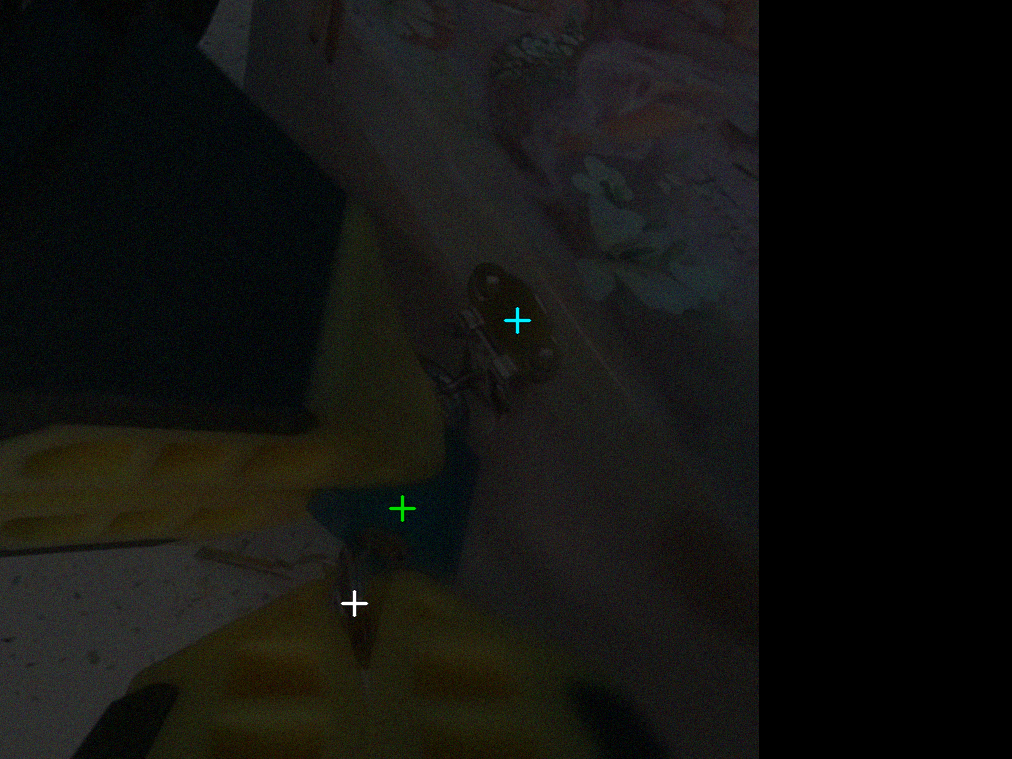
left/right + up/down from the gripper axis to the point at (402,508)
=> 0.2 inches to the right, then 0.5 inches up.
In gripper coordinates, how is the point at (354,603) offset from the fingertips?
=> 0.1 inches to the left, then 0.3 inches up, then 0.2 inches back.
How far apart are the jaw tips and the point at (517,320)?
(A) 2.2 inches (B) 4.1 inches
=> A
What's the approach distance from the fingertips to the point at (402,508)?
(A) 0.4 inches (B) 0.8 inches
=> A
